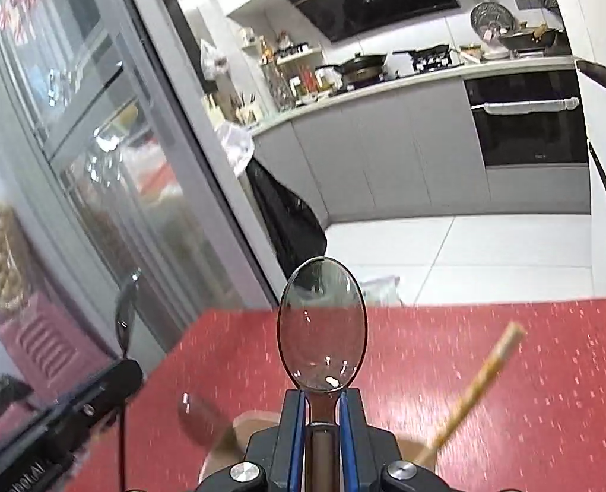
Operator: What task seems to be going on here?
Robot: The gripper seems to be picking up or putting away a see-through spoon at a container on the table.
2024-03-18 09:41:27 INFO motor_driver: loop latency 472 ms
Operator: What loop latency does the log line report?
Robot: 472 ms
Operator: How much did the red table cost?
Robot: The photo can't show what the red table cost.
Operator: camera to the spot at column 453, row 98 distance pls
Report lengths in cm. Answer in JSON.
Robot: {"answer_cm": 152.7}
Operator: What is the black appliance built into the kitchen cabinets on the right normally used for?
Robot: Baking or heating food
